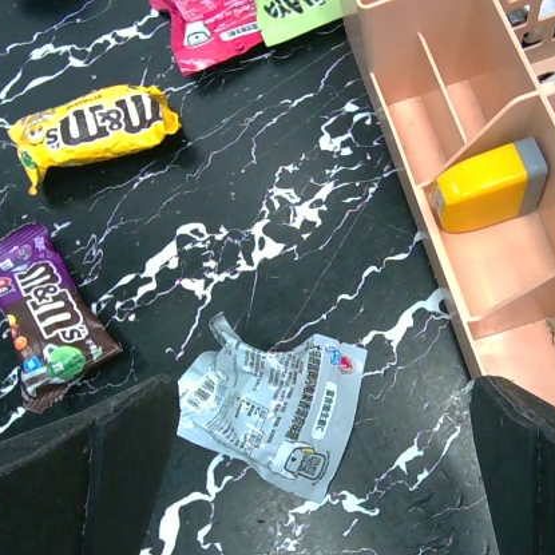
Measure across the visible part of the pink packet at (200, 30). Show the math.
Actual size: about 6.2 cm
Edges: (171, 36), (255, 21)
Apparent size = sqrt((255 - 171)^2 + (36 - 21)^2) = 85 px
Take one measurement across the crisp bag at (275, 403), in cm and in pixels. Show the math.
Actual size: about 9.7 cm
Edges: (184, 373), (351, 429)
Apparent size = sqrt((351 - 184)^2 + (429 - 373)^2) = 176 px
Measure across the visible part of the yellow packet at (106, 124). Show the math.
Actual size: about 10.5 cm
Edges: (20, 159), (167, 100)
Apparent size = sqrt((167 - 20)^2 + (159 - 100)^2) = 158 px
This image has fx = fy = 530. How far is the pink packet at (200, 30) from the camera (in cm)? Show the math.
Distance from the camera = focal length * actual size / apparent size = 530 * 6.2 / 85 = 38.7 cm
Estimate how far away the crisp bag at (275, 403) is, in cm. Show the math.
Distance from the camera = focal length * actual size / apparent size = 530 * 9.7 / 176 = 29.2 cm
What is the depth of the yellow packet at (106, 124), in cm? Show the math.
Distance from the camera = focal length * actual size / apparent size = 530 * 10.5 / 158 = 35.2 cm
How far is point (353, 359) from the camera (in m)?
0.300
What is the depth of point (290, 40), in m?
0.375
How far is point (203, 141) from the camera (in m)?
0.362
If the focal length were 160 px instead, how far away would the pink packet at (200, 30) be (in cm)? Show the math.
Distance from the camera = focal length * actual size / apparent size = 160 * 6.2 / 85 = 11.7 cm
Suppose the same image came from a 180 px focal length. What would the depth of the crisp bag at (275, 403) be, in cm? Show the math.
Distance from the camera = focal length * actual size / apparent size = 180 * 9.7 / 176 = 9.9 cm
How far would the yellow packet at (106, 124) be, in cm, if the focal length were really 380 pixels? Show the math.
Distance from the camera = focal length * actual size / apparent size = 380 * 10.5 / 158 = 25.3 cm
